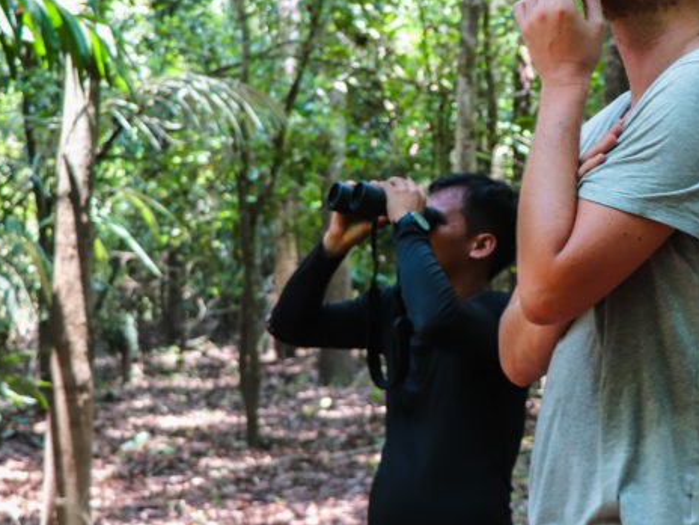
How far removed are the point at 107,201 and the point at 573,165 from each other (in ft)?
37.6

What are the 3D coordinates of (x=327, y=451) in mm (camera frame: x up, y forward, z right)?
(-1525, 11482, -172)

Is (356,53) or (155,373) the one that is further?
(155,373)

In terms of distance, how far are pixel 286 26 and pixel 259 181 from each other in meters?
2.24

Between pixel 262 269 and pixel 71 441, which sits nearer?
pixel 71 441

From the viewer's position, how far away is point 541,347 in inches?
83.5

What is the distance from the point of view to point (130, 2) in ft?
43.7

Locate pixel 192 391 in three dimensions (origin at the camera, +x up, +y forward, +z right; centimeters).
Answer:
(-141, 1570, -172)

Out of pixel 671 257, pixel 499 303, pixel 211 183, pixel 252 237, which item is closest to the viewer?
pixel 671 257

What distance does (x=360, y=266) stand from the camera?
53.5 feet

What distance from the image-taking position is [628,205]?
73.2 inches

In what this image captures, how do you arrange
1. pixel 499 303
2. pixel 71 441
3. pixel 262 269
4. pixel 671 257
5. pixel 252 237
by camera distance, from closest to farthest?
pixel 671 257 → pixel 499 303 → pixel 71 441 → pixel 252 237 → pixel 262 269

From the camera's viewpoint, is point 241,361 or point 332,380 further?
point 332,380

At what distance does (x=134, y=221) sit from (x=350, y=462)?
6312 millimetres

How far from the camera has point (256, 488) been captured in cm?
1016

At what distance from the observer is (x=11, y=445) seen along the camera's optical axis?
11.8 metres

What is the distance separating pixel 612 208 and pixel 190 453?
994 centimetres

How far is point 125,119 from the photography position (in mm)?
7476

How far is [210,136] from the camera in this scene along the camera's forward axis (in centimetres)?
1107

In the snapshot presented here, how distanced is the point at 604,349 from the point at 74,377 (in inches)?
213

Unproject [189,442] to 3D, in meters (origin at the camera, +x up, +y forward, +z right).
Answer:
(-1.51, 12.05, -1.35)

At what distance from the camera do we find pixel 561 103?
2.02 meters

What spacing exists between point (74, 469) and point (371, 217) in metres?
4.32
